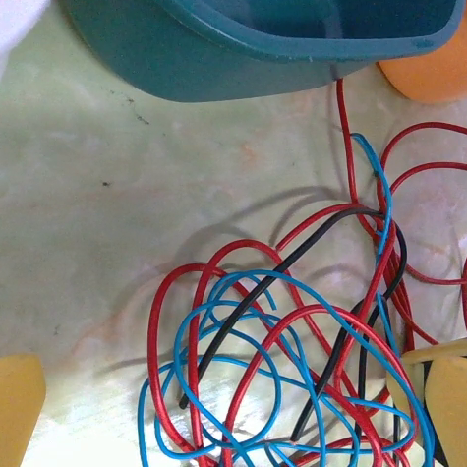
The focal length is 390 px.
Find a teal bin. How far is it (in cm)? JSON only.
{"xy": [185, 48], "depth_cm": 10.8}
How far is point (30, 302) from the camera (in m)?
0.12
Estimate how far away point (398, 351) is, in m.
0.20
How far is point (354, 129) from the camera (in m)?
0.21
